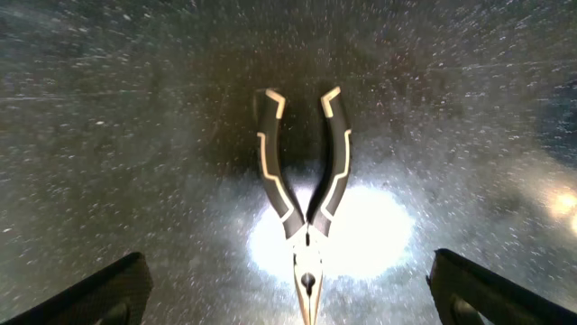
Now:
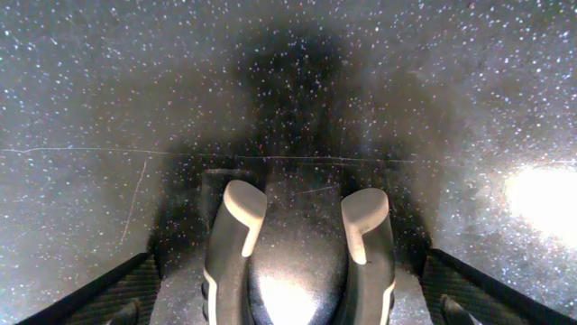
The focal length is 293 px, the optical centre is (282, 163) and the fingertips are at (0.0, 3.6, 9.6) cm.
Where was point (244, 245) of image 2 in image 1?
[277, 112]
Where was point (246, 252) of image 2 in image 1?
[278, 115]
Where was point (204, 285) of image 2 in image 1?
[258, 141]
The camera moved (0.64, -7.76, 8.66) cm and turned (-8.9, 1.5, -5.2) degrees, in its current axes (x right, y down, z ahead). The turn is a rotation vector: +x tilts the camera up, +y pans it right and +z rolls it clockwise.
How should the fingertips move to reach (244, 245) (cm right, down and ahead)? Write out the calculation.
Match in image 1: (277, 112)
Lens distortion: small
Corrected for the turn = (277, 112) rotated by (8.9, -1.5, 5.2) degrees = (276, 63)
Disparity in y = 63 − 245 = -182 px
Pixels from centre = 63 − 163 = -100 px
Depth = (focal length × move down − pixels from centre × move ahead) / disparity = (293 × (-7.76) − (-100) × 8.66) / (-182) = (-2273.68 − (-866)) / (-182) = -1407.68 / (-182) = 7.7 cm
Right of the camera = (x − centre x) × depth / focal length = (244 − 282) × 7.7 / 293 = -1.0 cm
Down from the camera = (y − centre y) × depth / focal length = (245 − 163) × 7.7 / 293 = 2.2 cm
From the fingertips = (right, down, depth) − fingertips = (-1.0, 2.2, 7.7) − (0.0, 3.6, 9.6) = (-1.0, -1.4, -1.9) cm
Would the fingertips close on that exact spot? no
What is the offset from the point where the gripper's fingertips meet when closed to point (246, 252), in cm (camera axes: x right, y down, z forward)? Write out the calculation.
Match in image 1: (278, 115)
Lens distortion: small
Corrected for the turn = (278, 115) rotated by (8.9, -1.5, 5.2) degrees = (277, 66)
Disparity in y = 66 − 252 = -186 px
Pixels from centre = 66 − 163 = -97 px
Depth = (focal length × move down − pixels from centre × move ahead) / disparity = (293 × (-7.76) − (-97) × 8.66) / (-186) = (-2273.68 − (-840.02)) / (-186) = -1433.66 / (-186) = 7.7 cm
Right of the camera = (x − centre x) × depth / focal length = (246 − 282) × 7.7 / 293 = -0.9 cm
Down from the camera = (y − centre y) × depth / focal length = (252 − 163) × 7.7 / 293 = 2.3 cm
From the fingertips = (right, down, depth) − fingertips = (-0.9, 2.3, 7.7) − (0.0, 3.6, 9.6) = (-0.9, -1.3, -1.9) cm
Would the fingertips close on that exact spot? no
